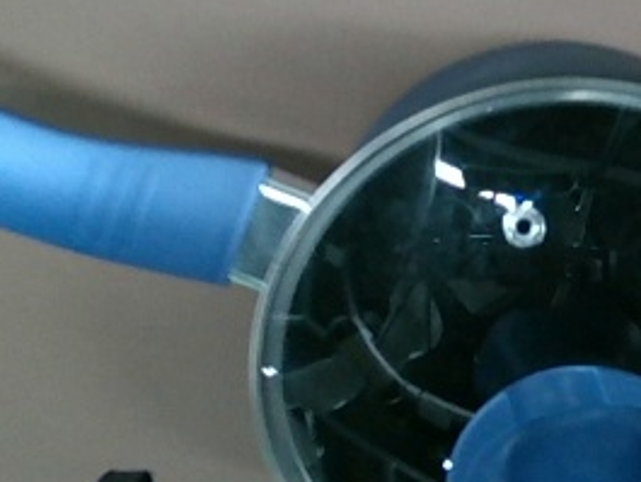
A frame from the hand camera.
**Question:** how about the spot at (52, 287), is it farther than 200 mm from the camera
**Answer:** yes

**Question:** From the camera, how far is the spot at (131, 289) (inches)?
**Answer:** about 14.3 in

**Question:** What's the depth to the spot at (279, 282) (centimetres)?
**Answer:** about 26.0 cm

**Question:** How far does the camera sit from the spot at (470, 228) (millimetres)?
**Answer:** about 269 mm

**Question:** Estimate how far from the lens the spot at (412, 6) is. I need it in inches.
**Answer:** about 12.2 in

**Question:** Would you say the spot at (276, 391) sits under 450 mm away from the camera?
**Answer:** yes

